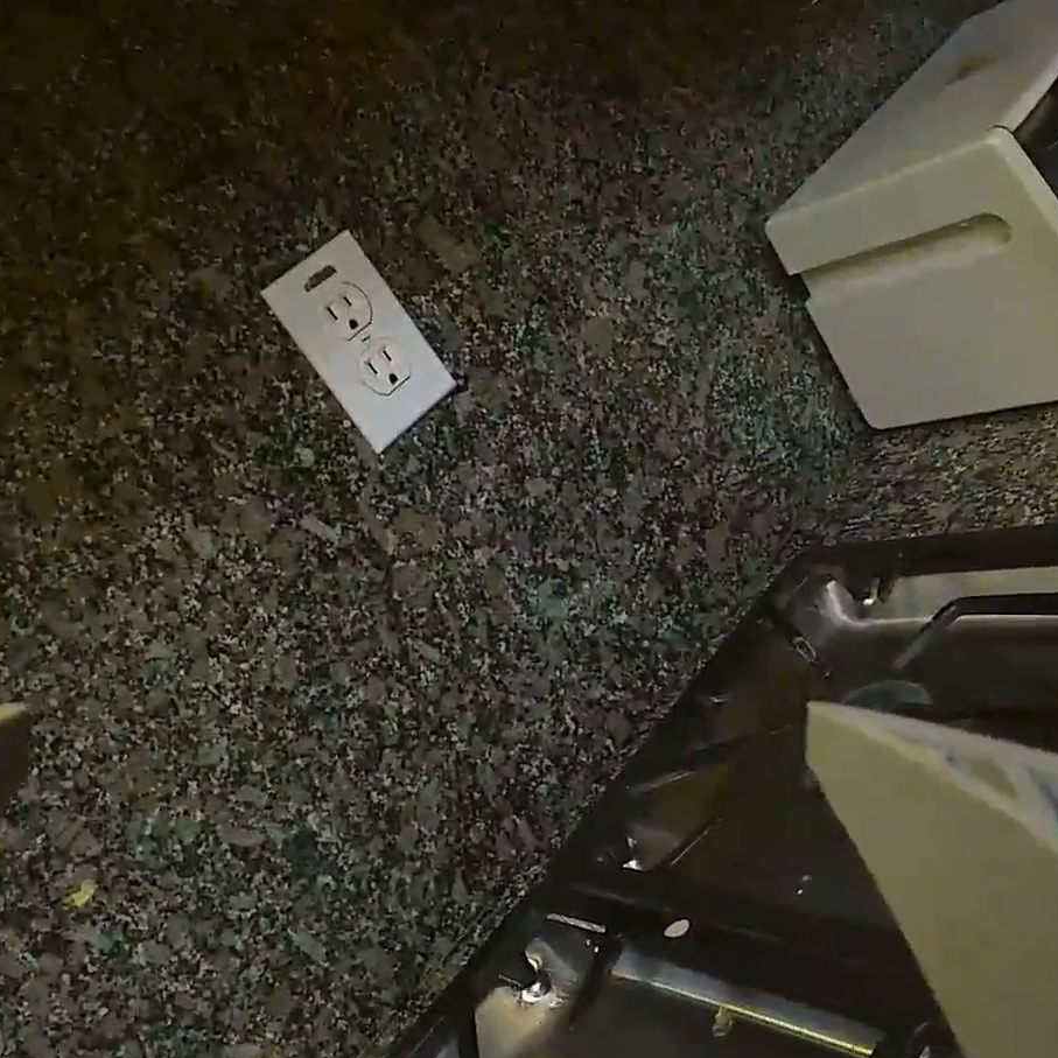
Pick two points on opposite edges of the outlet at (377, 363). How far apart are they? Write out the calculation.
Actual span ≈ 11.3 cm
Edge pixels: (303, 260), (417, 419)
Apparent span = √((417 - 303)² + (419 - 260)²) = 196 px
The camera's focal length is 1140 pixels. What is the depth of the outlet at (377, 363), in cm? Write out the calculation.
Depth = focal length × actual span / apparent span = 1140 × 11.3 / 196 = 65.7 cm
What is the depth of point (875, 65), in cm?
91.7
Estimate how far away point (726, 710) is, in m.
0.63
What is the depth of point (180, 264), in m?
0.60
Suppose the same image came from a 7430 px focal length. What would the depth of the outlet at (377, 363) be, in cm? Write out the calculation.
Depth = focal length × actual span / apparent span = 7430 × 11.3 / 196 = 428.4 cm
